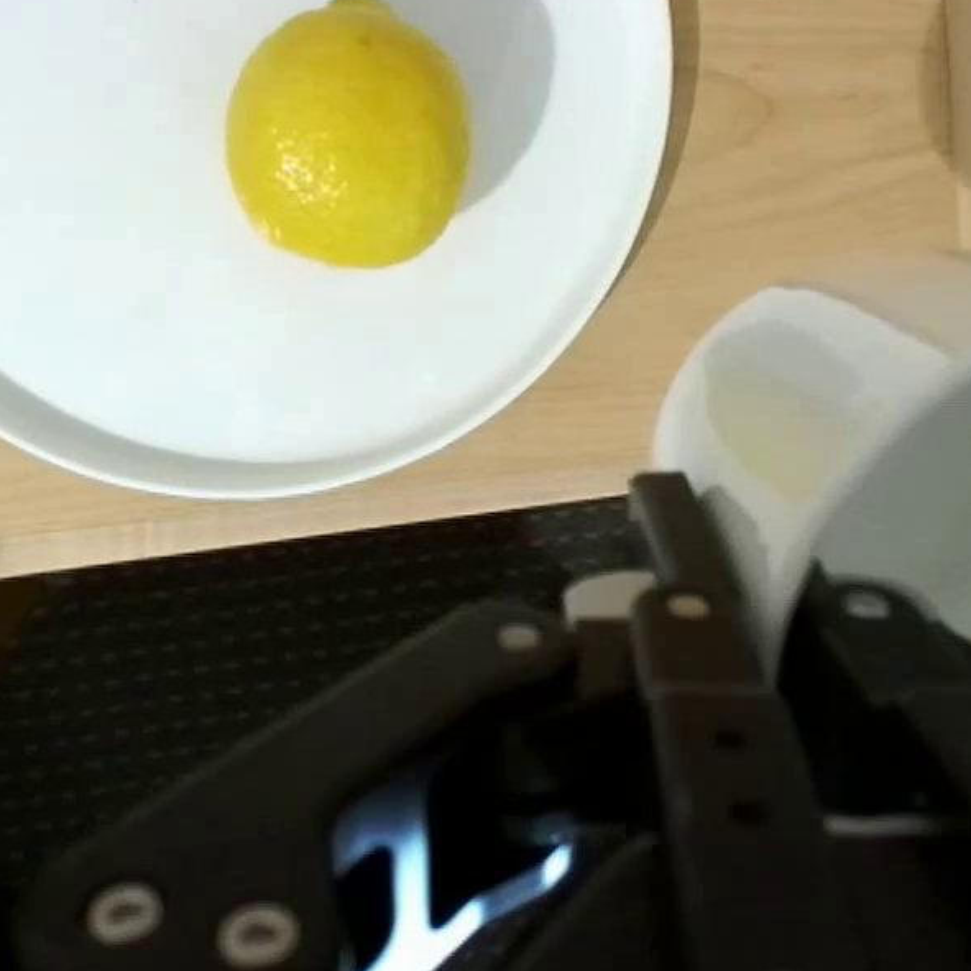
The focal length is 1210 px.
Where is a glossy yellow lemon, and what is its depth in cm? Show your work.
Pixel: (344, 120)
Opposite edges: (227, 130), (469, 130)
Size in pixels = 469 - 227 = 242 px
True size: about 6.4 cm
Distance from the camera = focal length * true size / size in pixels = 1210 * 6.4 / 242 = 32.0 cm
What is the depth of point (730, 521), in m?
0.147
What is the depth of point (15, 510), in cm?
37.4
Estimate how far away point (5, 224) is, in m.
0.361
